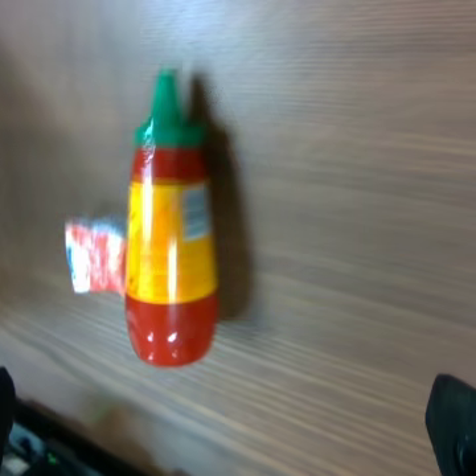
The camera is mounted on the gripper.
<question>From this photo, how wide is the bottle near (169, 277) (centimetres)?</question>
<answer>The real width of the bottle near (169, 277) is roughly 5.0 centimetres.</answer>
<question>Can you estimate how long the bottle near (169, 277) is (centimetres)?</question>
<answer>In the real world, the longest dimension of the bottle near (169, 277) is about 18.4 centimetres.</answer>
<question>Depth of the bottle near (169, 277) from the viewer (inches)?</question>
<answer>The distance between the lens and the bottle near (169, 277) is 10.3 inches.</answer>
